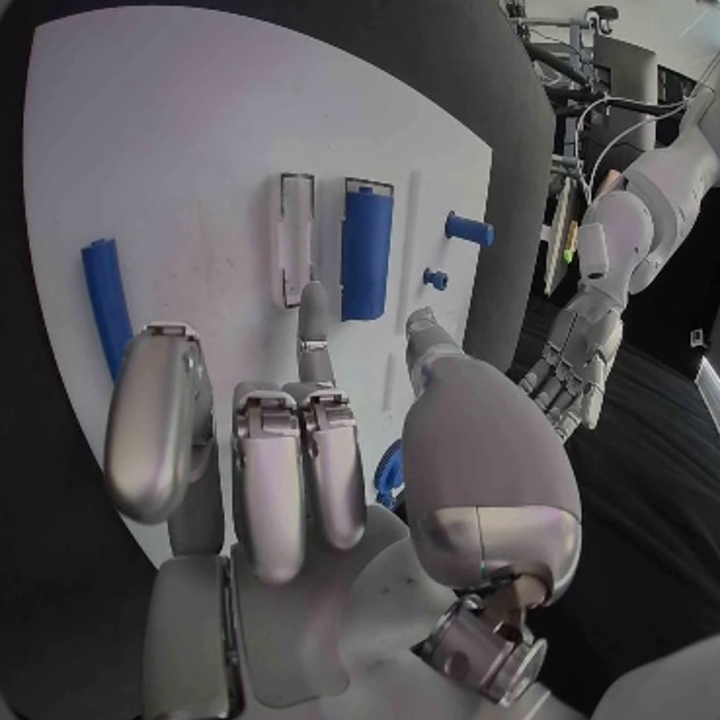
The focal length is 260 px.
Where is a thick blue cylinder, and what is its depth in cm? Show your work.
Position in the image: (369, 219)
Edges: (342, 251), (387, 255)
Span in pixels = √((387 − 342)² + (255 − 251)²) = 45 px
Real span ≈ 2.5 cm
Depth = focal length × real span / span in pixels = 260 × 2.5 / 45 = 14.4 cm
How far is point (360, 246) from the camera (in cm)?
13.8
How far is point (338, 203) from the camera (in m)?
0.15
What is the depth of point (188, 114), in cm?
7.9
